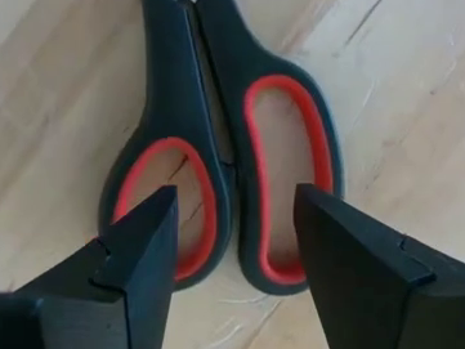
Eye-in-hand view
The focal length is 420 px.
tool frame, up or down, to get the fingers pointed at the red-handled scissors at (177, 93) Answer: up
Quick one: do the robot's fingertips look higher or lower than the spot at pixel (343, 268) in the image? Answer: higher
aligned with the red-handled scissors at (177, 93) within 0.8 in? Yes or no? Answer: no
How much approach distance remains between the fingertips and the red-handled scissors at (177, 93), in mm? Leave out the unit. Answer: 19
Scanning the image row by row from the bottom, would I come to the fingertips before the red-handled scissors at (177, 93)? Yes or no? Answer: yes
